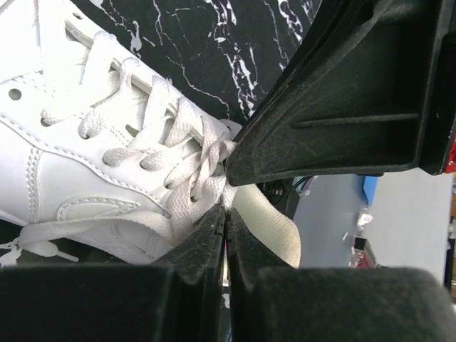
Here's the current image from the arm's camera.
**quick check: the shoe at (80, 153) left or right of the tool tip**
Should be left.

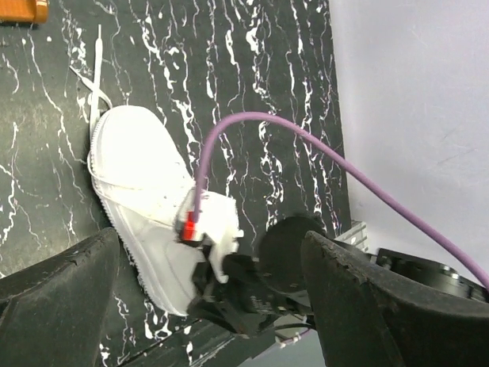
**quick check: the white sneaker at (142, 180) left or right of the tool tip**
Should be left.

